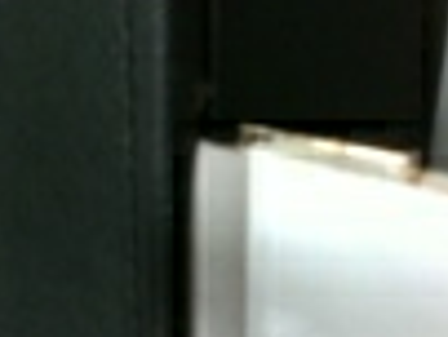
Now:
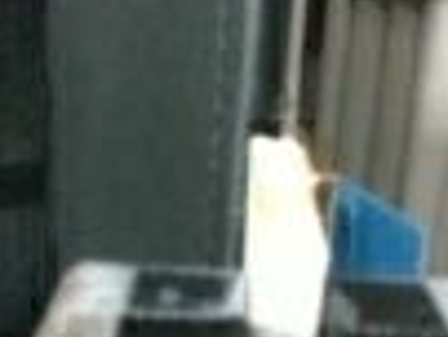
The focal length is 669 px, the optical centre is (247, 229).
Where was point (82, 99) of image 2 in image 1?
out of view
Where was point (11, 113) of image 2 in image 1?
out of view
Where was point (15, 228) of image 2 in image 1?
out of view
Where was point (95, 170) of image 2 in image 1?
out of view
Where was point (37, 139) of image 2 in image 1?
out of view
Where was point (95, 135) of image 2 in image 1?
out of view
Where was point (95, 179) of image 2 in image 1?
out of view
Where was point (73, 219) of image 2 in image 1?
out of view
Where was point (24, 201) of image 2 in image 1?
out of view
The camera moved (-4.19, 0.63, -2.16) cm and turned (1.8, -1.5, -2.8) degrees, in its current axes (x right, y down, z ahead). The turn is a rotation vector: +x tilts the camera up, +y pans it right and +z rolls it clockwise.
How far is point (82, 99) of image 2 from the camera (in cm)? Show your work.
In image 1: out of view, so can't triangulate
Depth ≈ 23.9 cm
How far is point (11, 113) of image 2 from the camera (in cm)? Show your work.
In image 1: out of view, so can't triangulate
Depth ≈ 36.5 cm
